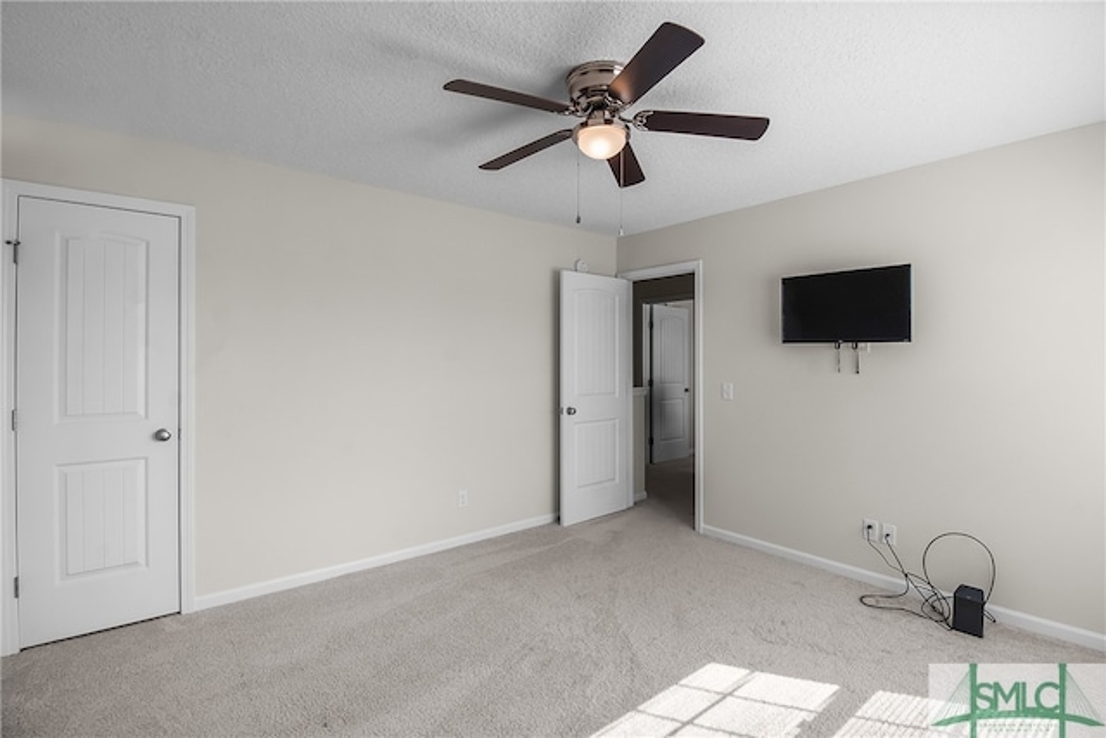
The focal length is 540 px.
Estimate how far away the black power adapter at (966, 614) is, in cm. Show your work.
Opposite edges: (970, 585), (967, 634)
True span ≈ 23.4 cm
Apparent span = √((970 − 967)² + (634 − 585)²) = 49 px
Depth = focal length × true span ÷ apparent span = 540 × 23.4 ÷ 49 = 257.9 cm
